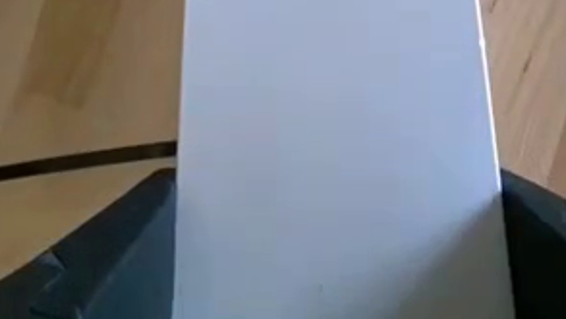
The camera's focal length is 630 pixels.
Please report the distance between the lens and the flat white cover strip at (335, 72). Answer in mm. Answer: Looks like 94 mm.
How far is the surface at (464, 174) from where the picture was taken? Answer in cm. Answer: The surface at (464, 174) sits about 9.1 cm away.
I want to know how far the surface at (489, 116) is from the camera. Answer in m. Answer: About 0.093 m.
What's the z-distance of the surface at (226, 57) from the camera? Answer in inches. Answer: Roughly 3.8 in from the viewpoint.
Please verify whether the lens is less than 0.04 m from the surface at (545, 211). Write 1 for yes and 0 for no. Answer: 0
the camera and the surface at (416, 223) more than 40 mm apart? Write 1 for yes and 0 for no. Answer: 1
